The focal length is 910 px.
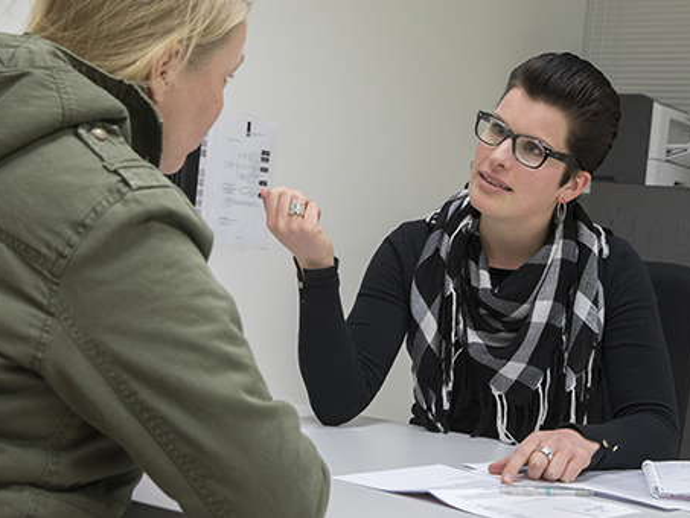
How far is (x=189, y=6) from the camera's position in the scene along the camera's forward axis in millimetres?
855

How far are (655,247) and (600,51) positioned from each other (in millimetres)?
1226

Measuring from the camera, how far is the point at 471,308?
1774 mm

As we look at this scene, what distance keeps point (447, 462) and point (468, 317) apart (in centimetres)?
47

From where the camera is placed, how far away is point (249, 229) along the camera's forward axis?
2.48 meters

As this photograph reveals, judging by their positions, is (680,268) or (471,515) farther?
(680,268)

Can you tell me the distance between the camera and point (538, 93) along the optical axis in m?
1.74

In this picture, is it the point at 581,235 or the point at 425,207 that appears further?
the point at 425,207

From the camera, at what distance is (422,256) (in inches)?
71.1

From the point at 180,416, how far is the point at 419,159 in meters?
2.59

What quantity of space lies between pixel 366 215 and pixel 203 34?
2.08 metres

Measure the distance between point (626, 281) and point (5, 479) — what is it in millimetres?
1337

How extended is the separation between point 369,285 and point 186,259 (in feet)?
3.74

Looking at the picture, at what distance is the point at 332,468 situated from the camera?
1.23 m

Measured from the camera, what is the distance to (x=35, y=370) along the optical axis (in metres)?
0.64

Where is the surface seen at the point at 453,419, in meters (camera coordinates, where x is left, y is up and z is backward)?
(-0.21, -0.31, -1.77)

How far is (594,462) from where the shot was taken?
4.34 feet

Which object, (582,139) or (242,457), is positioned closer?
(242,457)

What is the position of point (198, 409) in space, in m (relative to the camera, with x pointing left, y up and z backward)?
(0.10, -0.11, -0.66)

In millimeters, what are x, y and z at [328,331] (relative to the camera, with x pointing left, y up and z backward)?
(28, -122, -1547)

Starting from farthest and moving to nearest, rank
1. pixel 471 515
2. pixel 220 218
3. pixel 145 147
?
pixel 220 218
pixel 471 515
pixel 145 147

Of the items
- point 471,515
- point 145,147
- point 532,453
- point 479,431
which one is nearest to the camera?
point 145,147

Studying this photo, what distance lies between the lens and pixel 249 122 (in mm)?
2431
